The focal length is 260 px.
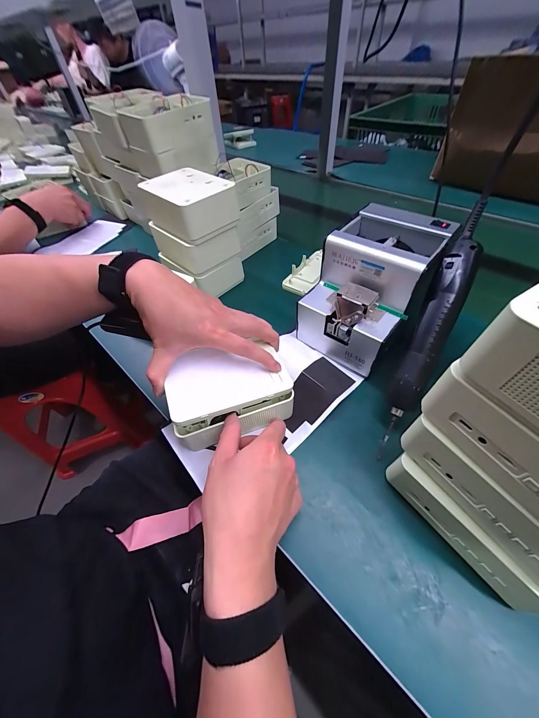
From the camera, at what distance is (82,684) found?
199 millimetres

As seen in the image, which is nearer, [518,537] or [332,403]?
[518,537]

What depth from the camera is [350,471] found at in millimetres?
299

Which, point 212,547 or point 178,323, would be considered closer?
point 212,547

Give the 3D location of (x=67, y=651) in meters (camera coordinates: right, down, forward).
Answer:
(-0.160, 0.232, 0.208)

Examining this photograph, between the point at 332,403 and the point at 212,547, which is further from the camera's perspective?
the point at 332,403

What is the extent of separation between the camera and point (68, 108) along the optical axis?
1826 millimetres

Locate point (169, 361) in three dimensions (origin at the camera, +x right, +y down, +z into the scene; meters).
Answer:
(-0.105, 0.002, 0.277)

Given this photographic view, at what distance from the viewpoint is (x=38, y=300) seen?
260mm

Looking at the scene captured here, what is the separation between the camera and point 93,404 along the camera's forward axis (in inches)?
34.17

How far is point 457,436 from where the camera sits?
0.191 meters

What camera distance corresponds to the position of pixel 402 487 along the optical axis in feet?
0.864

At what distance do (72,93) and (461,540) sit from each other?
2.731m

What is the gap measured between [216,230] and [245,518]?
39.6 centimetres

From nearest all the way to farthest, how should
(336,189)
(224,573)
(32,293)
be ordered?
(224,573)
(32,293)
(336,189)

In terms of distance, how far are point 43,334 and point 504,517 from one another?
1.488ft

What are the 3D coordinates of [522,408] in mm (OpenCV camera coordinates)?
(139, 27, 143)

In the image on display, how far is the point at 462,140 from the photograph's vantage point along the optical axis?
2.309 ft

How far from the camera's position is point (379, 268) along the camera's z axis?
1.012ft

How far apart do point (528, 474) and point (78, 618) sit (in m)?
0.362

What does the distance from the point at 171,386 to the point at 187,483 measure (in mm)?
225

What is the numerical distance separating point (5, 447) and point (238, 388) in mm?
1548

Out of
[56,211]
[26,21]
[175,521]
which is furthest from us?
[26,21]
